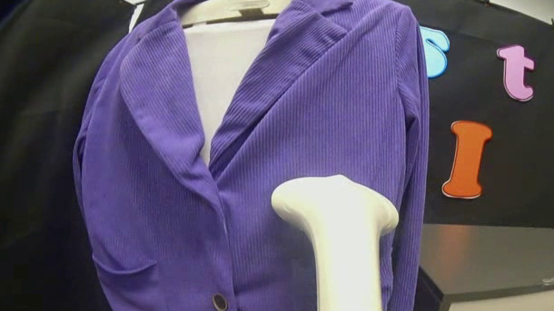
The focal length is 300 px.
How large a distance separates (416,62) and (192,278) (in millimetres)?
396

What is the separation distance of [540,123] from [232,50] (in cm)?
115.9

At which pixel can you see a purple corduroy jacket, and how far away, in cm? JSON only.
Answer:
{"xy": [261, 160], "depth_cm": 30.5}

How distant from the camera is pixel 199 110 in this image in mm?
335

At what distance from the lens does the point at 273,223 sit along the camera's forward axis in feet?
0.961

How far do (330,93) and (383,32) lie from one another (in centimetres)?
12.1

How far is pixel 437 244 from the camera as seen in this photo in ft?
1.412

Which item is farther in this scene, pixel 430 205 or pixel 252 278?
pixel 430 205

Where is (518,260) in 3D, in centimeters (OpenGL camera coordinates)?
(39.3, -18.1, -34.1)

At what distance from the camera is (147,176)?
1.056 ft

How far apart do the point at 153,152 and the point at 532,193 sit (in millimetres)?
1231

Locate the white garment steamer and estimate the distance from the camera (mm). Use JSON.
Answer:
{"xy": [343, 305], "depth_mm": 103}

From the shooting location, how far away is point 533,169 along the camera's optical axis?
83.7 centimetres

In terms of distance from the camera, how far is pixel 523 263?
0.328 metres

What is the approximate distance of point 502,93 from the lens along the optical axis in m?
0.867

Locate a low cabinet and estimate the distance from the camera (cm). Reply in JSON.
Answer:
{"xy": [529, 305], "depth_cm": 25.8}

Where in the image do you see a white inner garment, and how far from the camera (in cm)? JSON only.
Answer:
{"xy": [216, 78], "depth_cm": 33.8}

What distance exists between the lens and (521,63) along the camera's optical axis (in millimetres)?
849

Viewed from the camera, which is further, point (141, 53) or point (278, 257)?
point (141, 53)

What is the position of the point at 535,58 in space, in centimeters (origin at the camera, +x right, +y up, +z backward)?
(98.1, 57.0, -83.7)

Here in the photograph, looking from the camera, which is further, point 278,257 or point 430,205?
point 430,205
